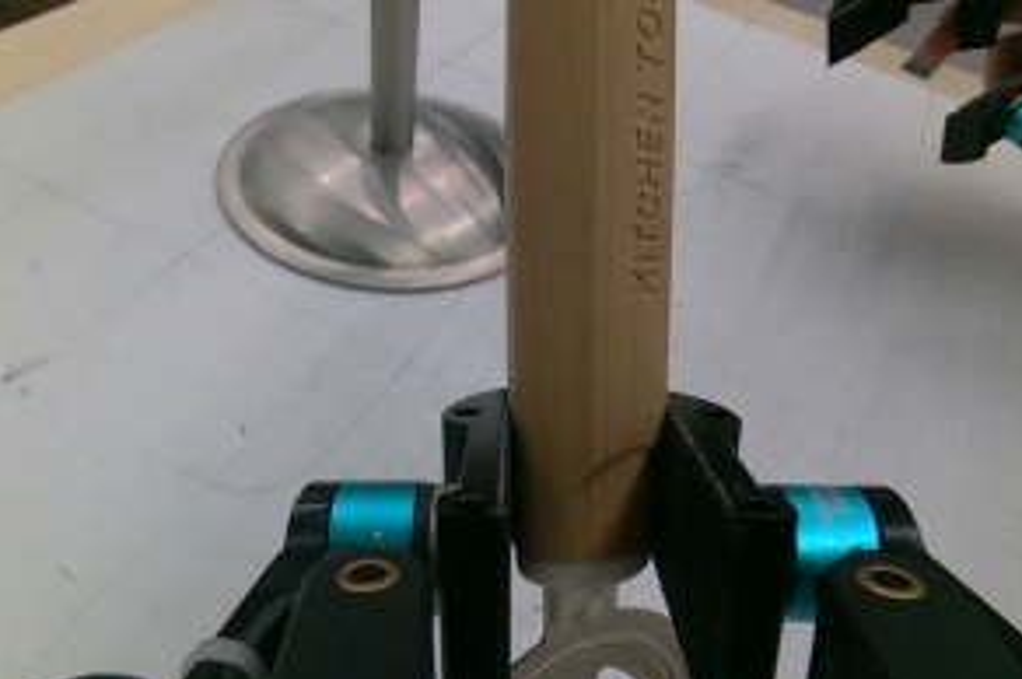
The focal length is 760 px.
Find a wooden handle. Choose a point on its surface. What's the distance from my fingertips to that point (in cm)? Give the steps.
Where the fingertips would meet: pixel (576, 470), depth: about 11.4 cm
Wooden handle: pixel (589, 47), depth: about 8.9 cm
Forward = object depth - fingertip depth = 8.9 - 11.4 = -2.5 cm
Right of the fingertips: about 0.0 cm
Down from the fingertips: about -5.2 cm
Straight-line distance = sqrt(forward^2 + right^2 + down^2) = sqrt((-2.5)^2 + 0.0^2 + (-5.2)^2) = 5.8 cm
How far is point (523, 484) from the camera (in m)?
0.10
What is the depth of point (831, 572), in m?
0.07
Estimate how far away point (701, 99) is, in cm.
43.3
